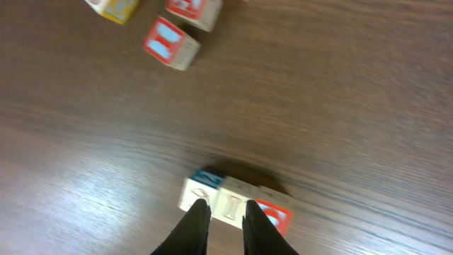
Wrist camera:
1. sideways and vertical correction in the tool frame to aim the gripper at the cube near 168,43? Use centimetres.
4.7 centimetres left and 5.5 centimetres up
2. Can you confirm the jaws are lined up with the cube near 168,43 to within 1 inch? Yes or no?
No
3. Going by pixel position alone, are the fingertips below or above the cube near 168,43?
Below
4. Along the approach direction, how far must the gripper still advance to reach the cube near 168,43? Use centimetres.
13.1 centimetres
